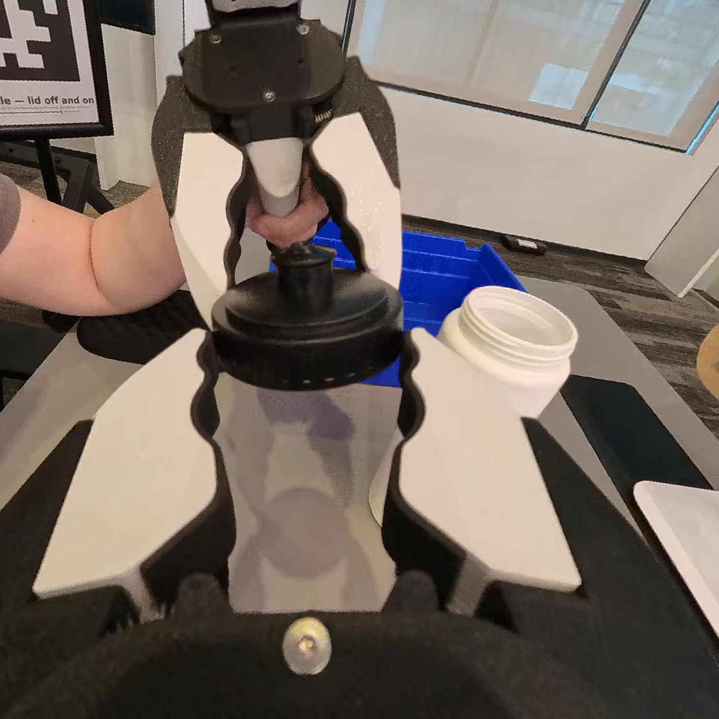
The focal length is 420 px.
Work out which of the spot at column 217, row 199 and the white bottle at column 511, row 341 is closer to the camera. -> the spot at column 217, row 199
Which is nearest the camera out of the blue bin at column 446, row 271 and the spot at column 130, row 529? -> It looks like the spot at column 130, row 529 is nearer.
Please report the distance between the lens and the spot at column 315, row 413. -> I'd say 41.9 cm.
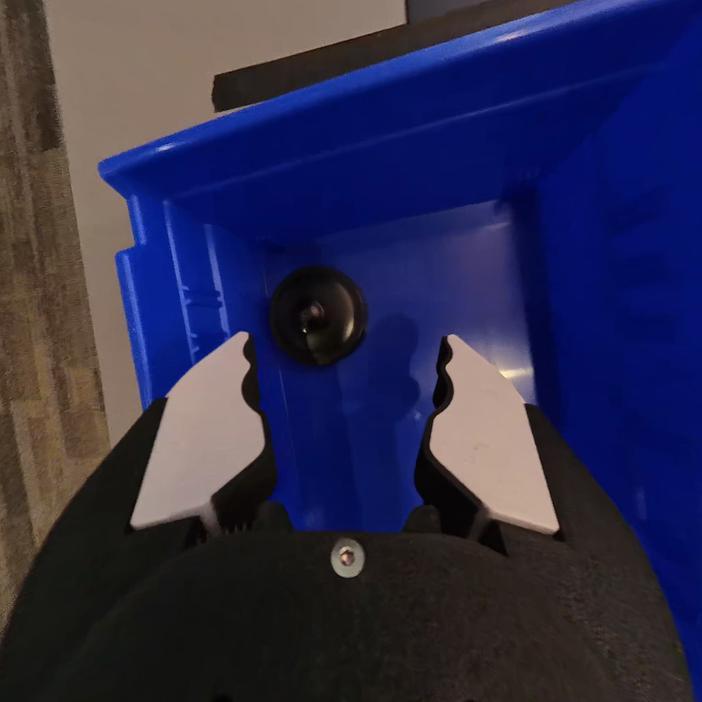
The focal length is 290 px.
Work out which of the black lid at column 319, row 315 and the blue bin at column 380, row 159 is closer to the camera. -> the blue bin
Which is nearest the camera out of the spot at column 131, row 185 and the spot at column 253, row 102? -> It looks like the spot at column 131, row 185 is nearer.
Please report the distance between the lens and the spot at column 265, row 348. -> I'd say 20.2 cm.
